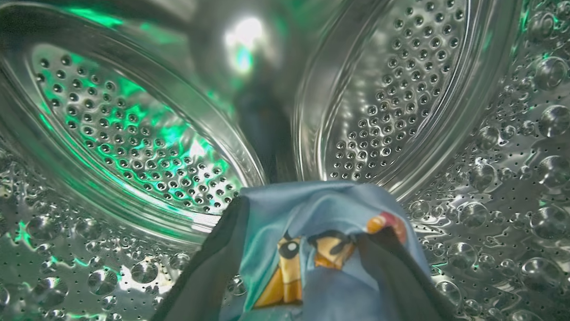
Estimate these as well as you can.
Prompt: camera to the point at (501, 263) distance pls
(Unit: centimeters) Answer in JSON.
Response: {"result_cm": 20.3}

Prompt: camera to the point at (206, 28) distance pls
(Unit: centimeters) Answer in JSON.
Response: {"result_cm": 22.9}

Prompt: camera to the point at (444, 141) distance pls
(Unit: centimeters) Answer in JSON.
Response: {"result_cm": 27.1}

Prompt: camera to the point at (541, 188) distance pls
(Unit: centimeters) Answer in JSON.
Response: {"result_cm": 19.2}

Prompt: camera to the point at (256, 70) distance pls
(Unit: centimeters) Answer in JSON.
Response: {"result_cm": 24.9}

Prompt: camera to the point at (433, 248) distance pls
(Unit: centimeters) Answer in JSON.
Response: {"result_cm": 25.7}

